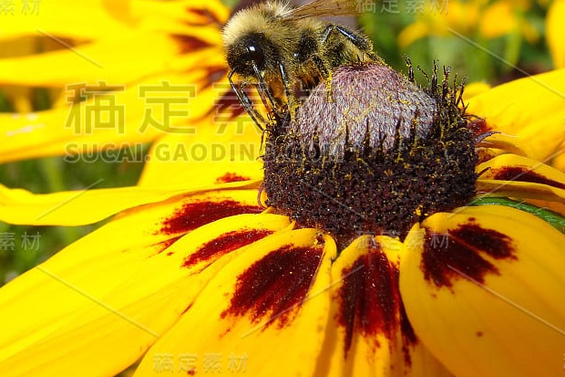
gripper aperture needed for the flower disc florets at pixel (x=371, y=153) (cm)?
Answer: 1.5 centimeters
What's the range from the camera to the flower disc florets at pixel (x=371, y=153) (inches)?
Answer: 3.9 inches
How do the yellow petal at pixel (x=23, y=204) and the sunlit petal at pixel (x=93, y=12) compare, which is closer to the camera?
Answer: the yellow petal
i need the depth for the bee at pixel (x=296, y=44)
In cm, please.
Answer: 11.1 centimeters
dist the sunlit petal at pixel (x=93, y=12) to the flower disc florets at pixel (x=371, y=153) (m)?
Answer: 0.050 meters
